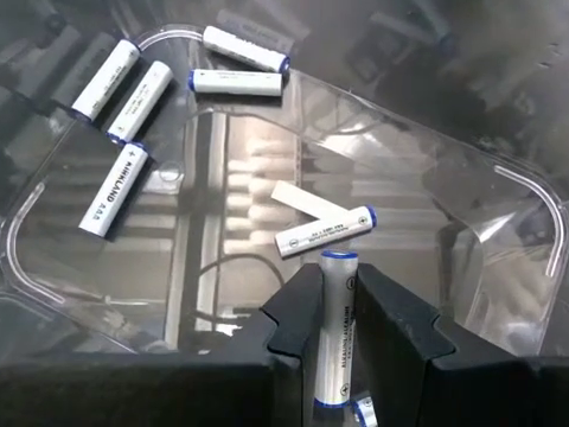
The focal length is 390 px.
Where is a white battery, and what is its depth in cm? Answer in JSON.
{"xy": [132, 158], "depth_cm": 16.8}
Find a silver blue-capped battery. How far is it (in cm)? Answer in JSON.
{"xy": [338, 262], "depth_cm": 9.8}
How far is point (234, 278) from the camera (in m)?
0.164
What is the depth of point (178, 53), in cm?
19.1
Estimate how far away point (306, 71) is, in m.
0.193
